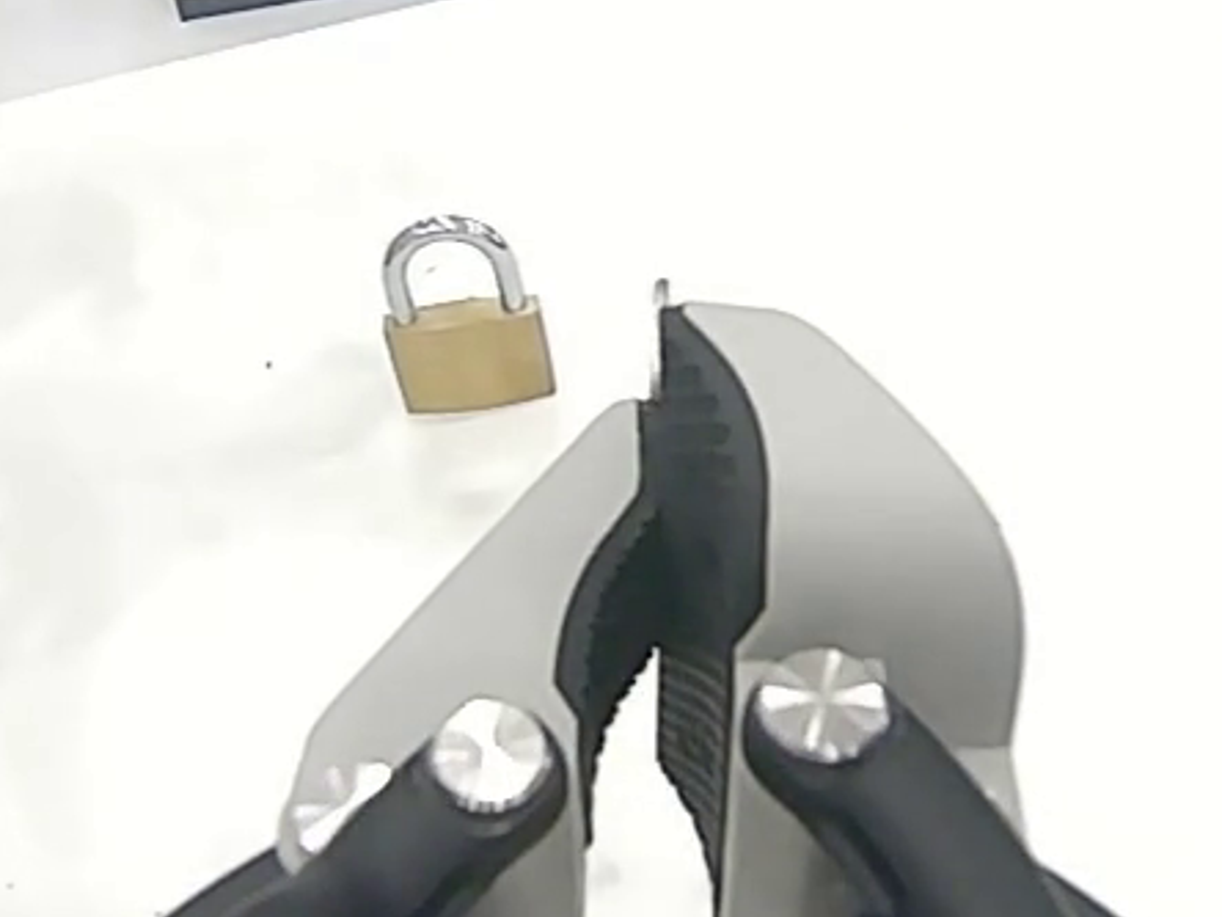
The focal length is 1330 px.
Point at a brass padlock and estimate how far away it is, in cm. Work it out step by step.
Location: (461, 353)
Edges: (387, 332), (525, 298)
Span in the image = sqrt((525 - 387)**2 + (332 - 298)**2) = 142 px
Actual span ~ 4.0 cm
Distance = focal length * actual span / span in the image = 1330 * 4.0 / 142 = 37.5 cm
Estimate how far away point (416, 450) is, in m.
0.38
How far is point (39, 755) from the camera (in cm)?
31.8
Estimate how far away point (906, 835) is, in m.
0.08
